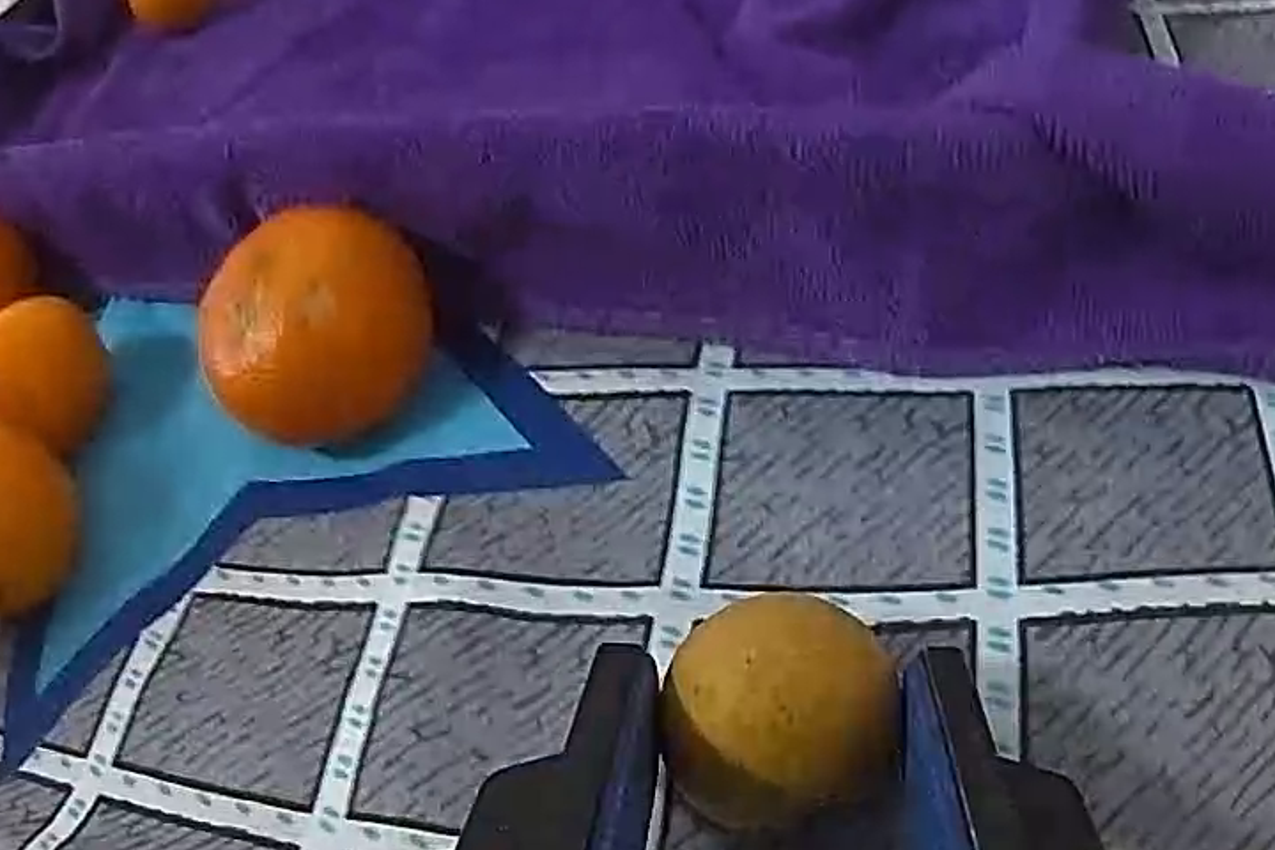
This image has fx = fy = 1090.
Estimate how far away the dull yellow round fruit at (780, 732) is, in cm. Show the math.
Real span ≈ 2.6 cm
Endpoints: (780, 594), (780, 829)
Span in the image = 829 − 594 = 235 px
Depth = focal length × real span / span in the image = 1090 × 2.6 / 235 = 12.1 cm
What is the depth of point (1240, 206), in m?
0.144
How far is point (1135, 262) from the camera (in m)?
0.151
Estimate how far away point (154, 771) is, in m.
0.132
